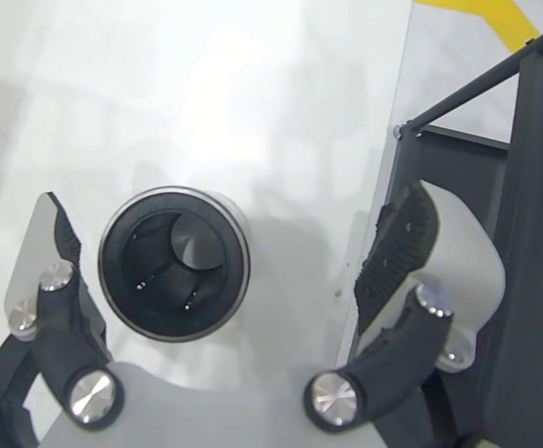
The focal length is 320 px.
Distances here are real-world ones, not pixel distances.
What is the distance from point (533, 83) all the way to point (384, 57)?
34.4 centimetres

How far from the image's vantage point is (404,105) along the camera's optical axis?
0.84 metres

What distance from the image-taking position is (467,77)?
32.87 inches

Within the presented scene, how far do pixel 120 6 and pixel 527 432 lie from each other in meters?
0.58

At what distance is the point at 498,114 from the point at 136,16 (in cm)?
95.9

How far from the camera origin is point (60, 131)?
161 mm

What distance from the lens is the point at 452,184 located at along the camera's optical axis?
0.77 m

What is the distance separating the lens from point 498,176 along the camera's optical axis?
768 millimetres

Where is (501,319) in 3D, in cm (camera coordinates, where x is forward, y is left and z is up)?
(40.0, -26.0, -10.8)

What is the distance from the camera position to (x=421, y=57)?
0.83 m

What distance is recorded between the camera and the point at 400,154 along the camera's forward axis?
78.5 centimetres

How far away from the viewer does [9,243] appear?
16.6 centimetres

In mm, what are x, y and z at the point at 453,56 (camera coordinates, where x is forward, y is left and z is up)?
(831, -478, 436)

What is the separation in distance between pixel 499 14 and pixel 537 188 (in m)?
0.73

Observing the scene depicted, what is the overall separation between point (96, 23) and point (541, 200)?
1.614ft

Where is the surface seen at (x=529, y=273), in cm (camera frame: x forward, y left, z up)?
(40.1, -29.7, -5.8)

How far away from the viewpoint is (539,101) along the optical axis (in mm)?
390
